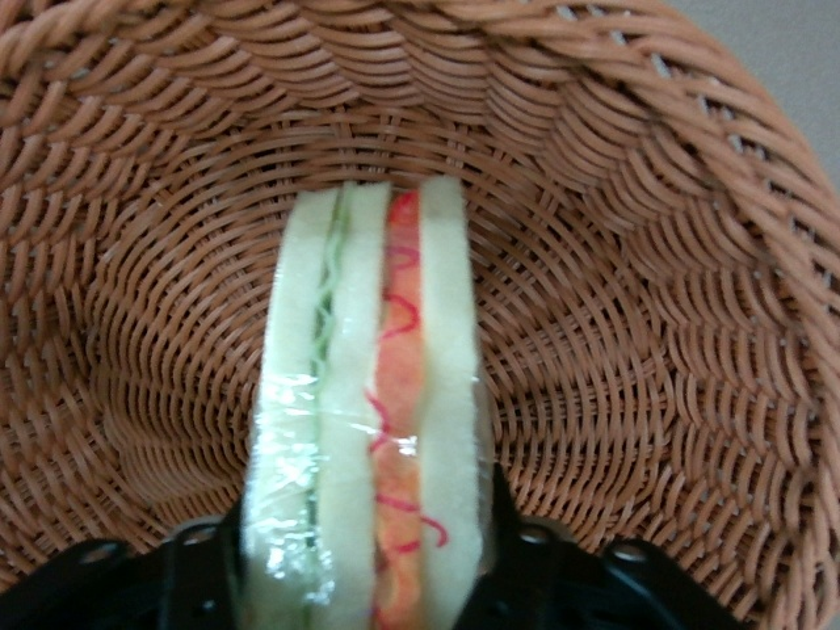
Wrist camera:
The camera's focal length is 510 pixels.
Left or right: which direction should I push the basket weave at (630, 263) to widen its gap from the photo's centre line?
Answer:
Right
If someone at the camera is told to take the leftmost of the two, which do they pick, the basket weave at (630, 263) or the plastic-wrapped sandwich at (374, 433)?
Answer:
The plastic-wrapped sandwich
